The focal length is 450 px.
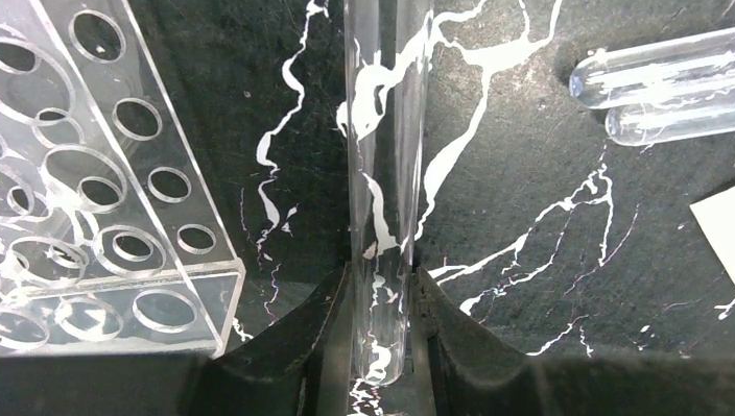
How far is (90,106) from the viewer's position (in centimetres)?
10.9

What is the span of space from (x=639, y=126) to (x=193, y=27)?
0.362 feet

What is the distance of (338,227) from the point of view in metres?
0.14

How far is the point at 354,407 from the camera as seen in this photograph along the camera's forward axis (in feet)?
0.65

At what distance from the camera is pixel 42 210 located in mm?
128

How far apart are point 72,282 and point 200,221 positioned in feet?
0.17

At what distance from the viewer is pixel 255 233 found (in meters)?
0.14

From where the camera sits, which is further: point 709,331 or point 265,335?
point 709,331

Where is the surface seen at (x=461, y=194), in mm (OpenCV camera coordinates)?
(28, -4, 131)

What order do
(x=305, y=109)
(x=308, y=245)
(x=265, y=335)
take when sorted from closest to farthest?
(x=265, y=335) → (x=305, y=109) → (x=308, y=245)

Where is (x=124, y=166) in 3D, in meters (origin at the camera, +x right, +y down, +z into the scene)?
(-0.062, -0.011, 0.119)

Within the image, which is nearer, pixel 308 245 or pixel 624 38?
pixel 624 38

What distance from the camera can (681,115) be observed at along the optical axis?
0.368 ft

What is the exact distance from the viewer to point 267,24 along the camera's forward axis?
10.2 cm

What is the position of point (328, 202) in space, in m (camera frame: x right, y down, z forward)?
(-0.011, -0.001, 0.132)

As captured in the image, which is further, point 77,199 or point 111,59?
point 77,199

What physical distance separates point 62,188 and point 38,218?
0.048 ft

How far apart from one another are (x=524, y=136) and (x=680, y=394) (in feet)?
0.32

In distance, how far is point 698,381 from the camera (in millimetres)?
32

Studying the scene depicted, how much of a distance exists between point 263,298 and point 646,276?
13.4 cm

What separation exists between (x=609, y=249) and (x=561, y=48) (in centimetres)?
7.3

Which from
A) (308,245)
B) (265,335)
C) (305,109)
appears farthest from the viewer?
(308,245)

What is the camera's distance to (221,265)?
0.14m
